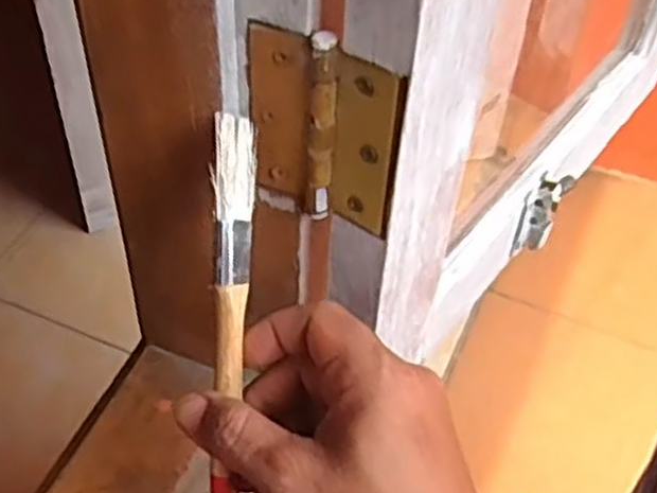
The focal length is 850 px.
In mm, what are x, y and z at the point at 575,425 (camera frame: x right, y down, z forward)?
(355, 261, 1258)

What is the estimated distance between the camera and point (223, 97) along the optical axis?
13.07 inches

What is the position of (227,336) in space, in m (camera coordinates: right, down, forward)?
(-0.039, 0.035, 0.324)

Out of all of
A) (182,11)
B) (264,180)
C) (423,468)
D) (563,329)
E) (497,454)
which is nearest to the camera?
(423,468)

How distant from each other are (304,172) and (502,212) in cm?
18.1

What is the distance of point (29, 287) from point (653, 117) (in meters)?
1.287

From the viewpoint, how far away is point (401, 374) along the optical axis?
29.4 centimetres

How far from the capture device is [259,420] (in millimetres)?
303

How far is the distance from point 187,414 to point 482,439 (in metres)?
0.995

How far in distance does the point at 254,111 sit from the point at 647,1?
0.347m

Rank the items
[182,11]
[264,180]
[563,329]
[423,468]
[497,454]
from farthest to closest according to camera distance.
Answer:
1. [563,329]
2. [497,454]
3. [264,180]
4. [182,11]
5. [423,468]

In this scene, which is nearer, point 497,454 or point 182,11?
point 182,11

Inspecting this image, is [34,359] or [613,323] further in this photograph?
[613,323]

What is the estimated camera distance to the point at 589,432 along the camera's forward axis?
4.110ft

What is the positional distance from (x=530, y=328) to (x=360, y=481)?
1.154m

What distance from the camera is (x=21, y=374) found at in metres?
1.316

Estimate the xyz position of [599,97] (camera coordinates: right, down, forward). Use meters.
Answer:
(0.170, -0.094, 0.571)

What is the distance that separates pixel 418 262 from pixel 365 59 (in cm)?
11.9

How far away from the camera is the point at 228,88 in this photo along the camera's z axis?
331 mm

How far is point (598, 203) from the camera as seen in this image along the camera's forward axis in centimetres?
154.0

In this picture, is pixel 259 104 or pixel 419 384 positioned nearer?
pixel 419 384

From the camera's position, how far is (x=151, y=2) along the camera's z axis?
315 mm

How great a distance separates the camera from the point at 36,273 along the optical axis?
1437 millimetres
